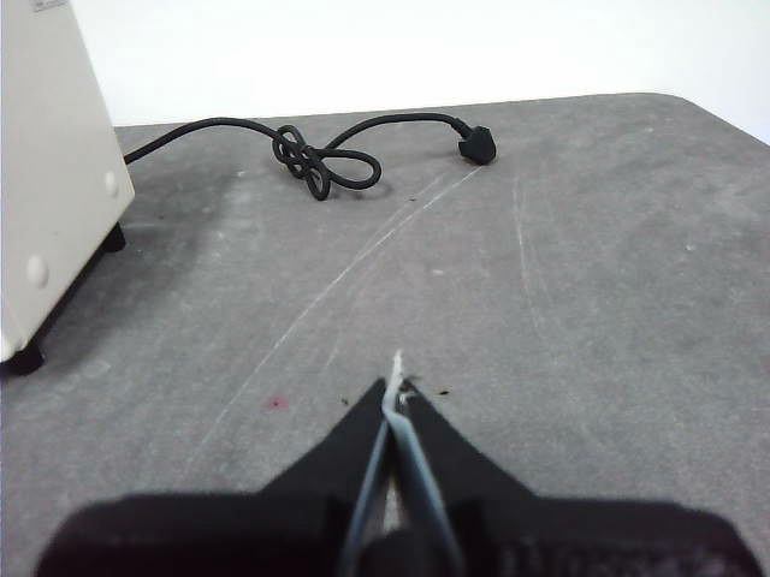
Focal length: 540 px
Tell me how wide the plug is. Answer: Maybe 3.6 centimetres.
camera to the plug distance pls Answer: Around 53.4 centimetres.
